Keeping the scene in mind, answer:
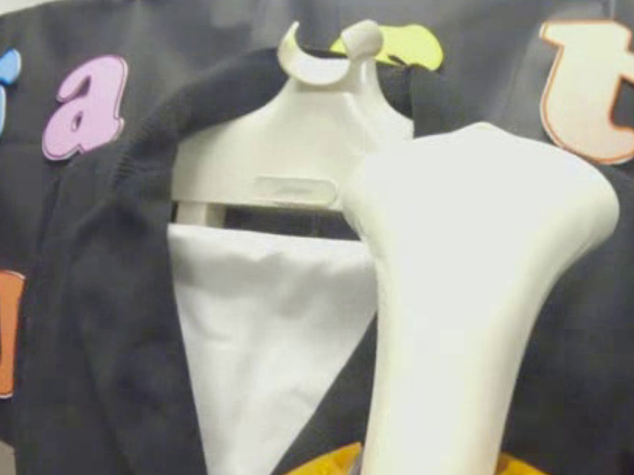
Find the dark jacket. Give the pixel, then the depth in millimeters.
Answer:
(104, 367), 224 millimeters

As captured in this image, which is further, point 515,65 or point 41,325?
point 515,65

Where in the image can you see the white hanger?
(308, 134)

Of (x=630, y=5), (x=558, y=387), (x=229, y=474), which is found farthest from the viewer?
(x=630, y=5)

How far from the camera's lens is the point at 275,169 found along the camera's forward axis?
26.5 centimetres

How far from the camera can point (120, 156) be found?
0.911 ft

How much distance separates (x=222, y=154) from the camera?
0.276 meters

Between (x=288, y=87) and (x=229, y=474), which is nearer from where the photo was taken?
(x=229, y=474)

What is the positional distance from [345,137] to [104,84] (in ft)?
2.567

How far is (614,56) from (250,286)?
70.9 cm

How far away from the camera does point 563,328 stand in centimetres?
18.8

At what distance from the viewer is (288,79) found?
284 mm

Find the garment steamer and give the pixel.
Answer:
(448, 367)

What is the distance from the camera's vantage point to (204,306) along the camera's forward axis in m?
0.242

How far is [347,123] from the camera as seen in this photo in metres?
0.263

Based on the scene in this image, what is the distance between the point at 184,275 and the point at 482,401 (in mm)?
175

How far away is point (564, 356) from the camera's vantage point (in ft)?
0.597

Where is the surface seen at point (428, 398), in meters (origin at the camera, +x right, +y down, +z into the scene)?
(0.025, 0.044, 0.112)

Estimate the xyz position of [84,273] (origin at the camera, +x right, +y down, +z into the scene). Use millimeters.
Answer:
(-125, 21, 244)

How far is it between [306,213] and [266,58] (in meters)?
0.123
